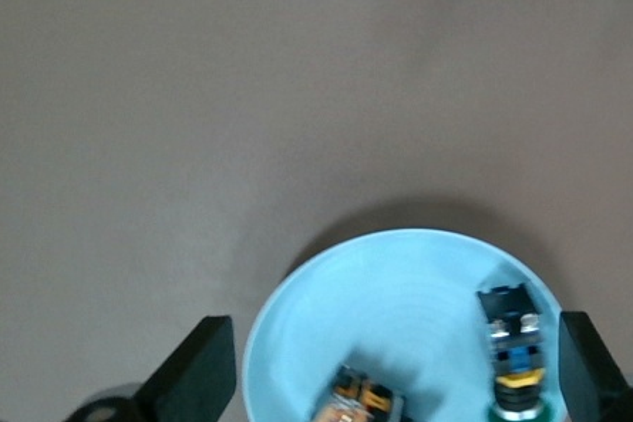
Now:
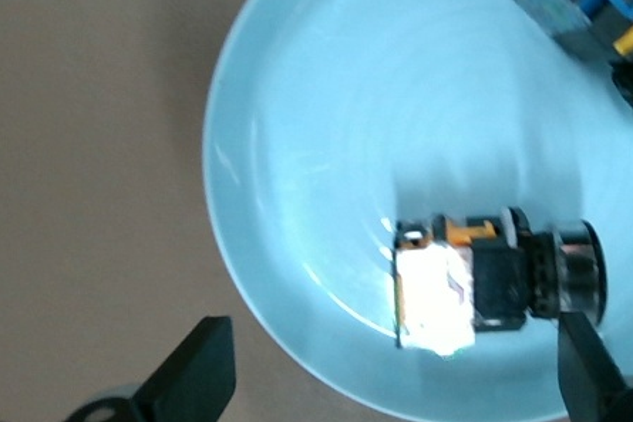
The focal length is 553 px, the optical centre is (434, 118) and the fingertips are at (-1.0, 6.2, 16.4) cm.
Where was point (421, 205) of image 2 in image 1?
[359, 362]
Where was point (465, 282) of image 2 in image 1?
out of view
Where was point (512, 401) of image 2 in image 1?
out of view
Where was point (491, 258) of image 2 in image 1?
out of view
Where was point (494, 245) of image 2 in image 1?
[383, 421]
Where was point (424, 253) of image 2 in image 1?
[346, 402]
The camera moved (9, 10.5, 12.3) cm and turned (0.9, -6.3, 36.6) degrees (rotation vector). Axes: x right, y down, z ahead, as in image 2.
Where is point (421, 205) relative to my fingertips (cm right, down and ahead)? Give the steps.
Match in image 1: (359, 362)
Lens distortion: small
With the camera's turn undone = (359, 362) rotated by (-0.9, 6.3, -36.6) degrees = (581, 351)
Disparity in x = 581 - 421 = 160 px
Pixels from centre = 581 - 434 = 147 px
Depth = (focal length * move right - pixels from centre * move ahead) / disparity = (553 * 9 - 147 * 12.3) / 160 = (4977 - 1808.1) / 160 = 3168.9 / 160 = 19.8 cm
Right of the camera = (x - centre x) * depth / focal length = (421 - 434) * 19.8 / 553 = -0.5 cm
Down from the camera = (y - centre y) * depth / focal length = (205 - 118) * 19.8 / 553 = 3.1 cm
From the fingertips = (right, down, depth) - fingertips = (-0.5, 3.1, 19.8) - (-1.0, 6.2, 16.4) = (0.5, -3.1, 3.4) cm
Would closing now pinch that exact spot? no
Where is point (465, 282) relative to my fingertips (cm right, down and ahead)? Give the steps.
Match in image 1: out of view, so can't triangulate
Estimated depth ~ 17.0 cm
Right of the camera = (x - centre x) * depth / focal length = (465 - 434) * 17.0 / 553 = 1.0 cm
Down from the camera = (y - centre y) * depth / focal length = (282 - 118) * 17.0 / 553 = 5.0 cm
From the fingertips = (right, down, depth) - fingertips = (1.0, 5.0, 17.0) - (-1.0, 6.2, 16.4) = (2.0, -1.2, 0.6) cm
Would closing now pinch that exact spot? maybe
